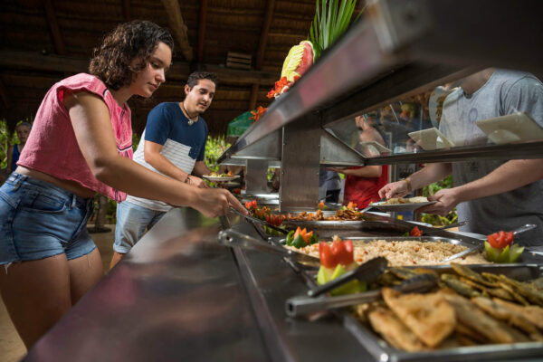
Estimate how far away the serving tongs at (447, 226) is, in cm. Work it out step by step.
Opposite edges: (430, 229), (465, 223)
Real size ~ 17.5 cm
Apparent size = sqrt((465 - 430)**2 + (229 - 223)**2) = 36 px
Focal length ~ 320 px
Depth = focal length * real size / apparent size = 320 * 17.5 / 36 = 155.6 cm
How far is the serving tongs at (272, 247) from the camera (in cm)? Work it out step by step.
Opposite edges: (218, 234), (319, 262)
Real size ~ 29.6 cm
Apparent size = sqrt((319 - 218)**2 + (262 - 234)**2) = 105 px
Depth = focal length * real size / apparent size = 320 * 29.6 / 105 = 90.2 cm
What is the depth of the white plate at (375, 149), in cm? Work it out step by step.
Opposite edges: (359, 143), (390, 152)
Real size ~ 22.1 cm
Apparent size = sqrt((390 - 359)**2 + (152 - 143)**2) = 32 px
Depth = focal length * real size / apparent size = 320 * 22.1 / 32 = 221.0 cm
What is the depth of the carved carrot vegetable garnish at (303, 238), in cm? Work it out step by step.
Opposite edges: (285, 238), (317, 238)
Real size ~ 12.0 cm
Apparent size = 317 - 285 = 32 px
Depth = focal length * real size / apparent size = 320 * 12.0 / 32 = 120.0 cm
